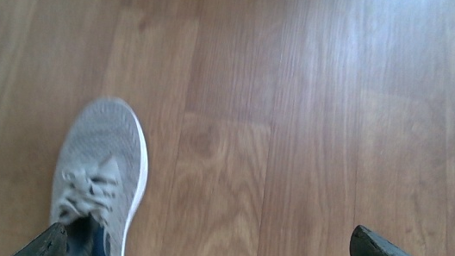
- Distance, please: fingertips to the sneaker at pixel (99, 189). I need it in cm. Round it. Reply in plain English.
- The sneaker at pixel (99, 189) lies roughly 21 cm from the fingertips.
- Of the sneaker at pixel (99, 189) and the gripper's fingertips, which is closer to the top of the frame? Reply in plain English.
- The sneaker at pixel (99, 189) is nearer the top of the frame than the gripper's fingertips.
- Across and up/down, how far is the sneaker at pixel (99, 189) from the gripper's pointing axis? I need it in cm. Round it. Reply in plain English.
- The in-plane displacement from the gripper axis to the sneaker at pixel (99, 189) amounts to 8 cm to the left and 10 cm down.
